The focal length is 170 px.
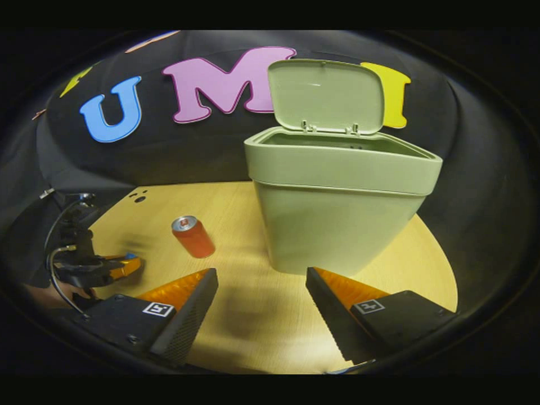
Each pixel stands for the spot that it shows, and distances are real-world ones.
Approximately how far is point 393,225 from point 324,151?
14.9cm

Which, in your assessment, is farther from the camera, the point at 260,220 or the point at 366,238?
the point at 260,220

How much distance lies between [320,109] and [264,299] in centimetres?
41.3

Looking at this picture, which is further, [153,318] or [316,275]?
[316,275]

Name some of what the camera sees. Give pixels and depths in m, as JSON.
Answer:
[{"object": "garbage bin", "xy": [337, 219], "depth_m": 0.188}, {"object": "pop can", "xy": [193, 236], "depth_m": 0.293}, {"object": "bench", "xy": [247, 326], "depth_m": 0.206}]

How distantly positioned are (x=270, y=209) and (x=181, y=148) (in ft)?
1.616

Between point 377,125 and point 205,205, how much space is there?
54.4 cm

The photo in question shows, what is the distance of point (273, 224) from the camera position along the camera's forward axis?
0.700 feet

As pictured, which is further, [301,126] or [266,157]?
[301,126]

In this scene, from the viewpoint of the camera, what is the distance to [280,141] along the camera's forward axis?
0.313 m

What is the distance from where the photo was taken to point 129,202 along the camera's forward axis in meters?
0.548

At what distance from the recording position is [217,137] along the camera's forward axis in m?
0.484

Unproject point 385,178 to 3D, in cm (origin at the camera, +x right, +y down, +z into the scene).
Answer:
(11.7, -3.0, 13.9)

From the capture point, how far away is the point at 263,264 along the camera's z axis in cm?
32.8

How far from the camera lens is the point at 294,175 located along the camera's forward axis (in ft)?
0.527

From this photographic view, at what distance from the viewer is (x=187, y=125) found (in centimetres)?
43.6

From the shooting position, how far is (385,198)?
0.155 meters

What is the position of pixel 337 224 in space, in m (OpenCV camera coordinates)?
(0.082, 0.029, 0.193)
